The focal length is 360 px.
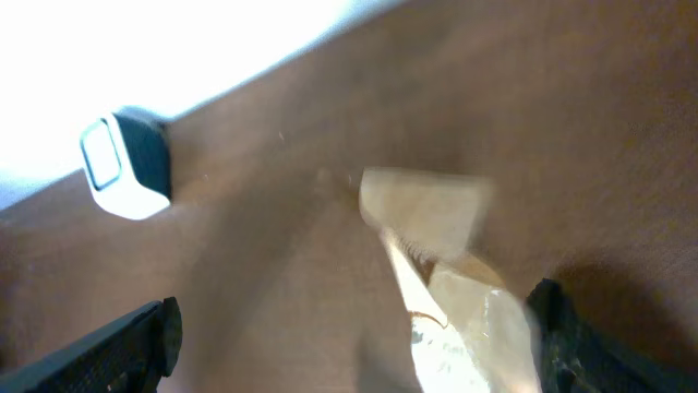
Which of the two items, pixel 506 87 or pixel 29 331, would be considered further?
pixel 29 331

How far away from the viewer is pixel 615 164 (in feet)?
0.76

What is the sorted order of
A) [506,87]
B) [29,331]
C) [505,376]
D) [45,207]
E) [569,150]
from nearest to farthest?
[505,376]
[569,150]
[506,87]
[29,331]
[45,207]

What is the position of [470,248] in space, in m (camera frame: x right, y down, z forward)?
(0.095, 0.040, 0.270)

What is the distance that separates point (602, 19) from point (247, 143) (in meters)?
0.36

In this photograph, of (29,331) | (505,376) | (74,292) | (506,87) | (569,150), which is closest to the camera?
(505,376)

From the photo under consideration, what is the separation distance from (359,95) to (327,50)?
7.9 cm

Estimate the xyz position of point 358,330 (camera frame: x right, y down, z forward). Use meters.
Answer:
(0.011, 0.115, 0.303)

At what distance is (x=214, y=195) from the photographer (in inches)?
17.49

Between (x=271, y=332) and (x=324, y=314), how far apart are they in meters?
0.07

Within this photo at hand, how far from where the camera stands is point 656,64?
233mm

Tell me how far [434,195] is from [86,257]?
0.59 metres

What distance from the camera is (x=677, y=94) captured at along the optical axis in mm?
224

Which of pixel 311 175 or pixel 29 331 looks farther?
pixel 29 331

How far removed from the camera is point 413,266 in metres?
0.29

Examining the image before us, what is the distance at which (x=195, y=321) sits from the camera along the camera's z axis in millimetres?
412

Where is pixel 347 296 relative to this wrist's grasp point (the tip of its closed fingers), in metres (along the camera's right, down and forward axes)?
(0.002, 0.055, 0.221)

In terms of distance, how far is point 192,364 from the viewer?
1.312ft

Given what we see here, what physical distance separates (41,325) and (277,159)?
0.57 metres

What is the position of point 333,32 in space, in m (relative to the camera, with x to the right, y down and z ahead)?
(-0.014, -0.181, 0.392)

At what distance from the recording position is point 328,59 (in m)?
0.39

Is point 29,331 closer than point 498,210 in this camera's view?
No

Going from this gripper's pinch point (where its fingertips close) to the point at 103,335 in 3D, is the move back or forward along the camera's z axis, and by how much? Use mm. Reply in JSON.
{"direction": "back", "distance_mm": 23}

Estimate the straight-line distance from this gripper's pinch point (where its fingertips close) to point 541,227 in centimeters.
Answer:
20.6

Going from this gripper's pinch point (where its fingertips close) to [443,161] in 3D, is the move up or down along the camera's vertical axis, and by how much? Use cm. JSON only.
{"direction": "up", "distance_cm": 6.4}

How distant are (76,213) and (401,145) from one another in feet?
2.08

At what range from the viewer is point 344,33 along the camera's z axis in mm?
388
